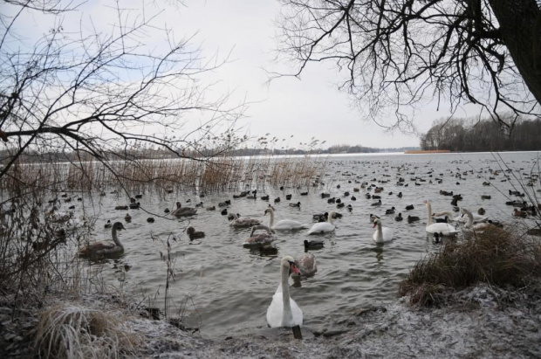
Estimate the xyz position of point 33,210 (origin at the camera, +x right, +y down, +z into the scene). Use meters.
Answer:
(-2.37, 0.31, 3.46)

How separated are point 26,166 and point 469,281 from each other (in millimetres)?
5617

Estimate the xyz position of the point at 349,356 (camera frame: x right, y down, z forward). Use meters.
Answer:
(0.80, 1.80, 3.51)

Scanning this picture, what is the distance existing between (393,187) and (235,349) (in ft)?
67.5

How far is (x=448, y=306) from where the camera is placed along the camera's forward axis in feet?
13.9

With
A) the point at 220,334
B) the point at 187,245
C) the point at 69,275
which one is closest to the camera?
the point at 220,334

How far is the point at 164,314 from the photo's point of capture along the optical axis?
4.92 meters

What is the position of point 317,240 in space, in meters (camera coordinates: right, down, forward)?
(1.31, 1.71, 9.69)

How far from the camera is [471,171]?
30.3 metres

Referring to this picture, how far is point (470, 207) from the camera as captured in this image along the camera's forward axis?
13758mm

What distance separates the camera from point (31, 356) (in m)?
2.96

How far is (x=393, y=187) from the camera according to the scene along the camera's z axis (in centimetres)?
2252

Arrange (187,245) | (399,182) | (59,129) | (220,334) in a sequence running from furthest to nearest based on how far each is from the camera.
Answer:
(399,182) > (187,245) > (220,334) > (59,129)

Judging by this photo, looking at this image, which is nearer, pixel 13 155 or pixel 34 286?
pixel 13 155

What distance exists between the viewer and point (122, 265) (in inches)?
304

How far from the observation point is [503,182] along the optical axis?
73.9ft

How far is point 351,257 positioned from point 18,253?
637 cm

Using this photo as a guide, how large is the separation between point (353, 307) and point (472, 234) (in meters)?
2.25

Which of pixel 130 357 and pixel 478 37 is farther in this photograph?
pixel 478 37

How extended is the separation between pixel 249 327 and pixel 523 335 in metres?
3.21

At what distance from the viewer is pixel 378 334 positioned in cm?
395

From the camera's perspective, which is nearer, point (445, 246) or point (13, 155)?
point (13, 155)

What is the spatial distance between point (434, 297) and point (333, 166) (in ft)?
160
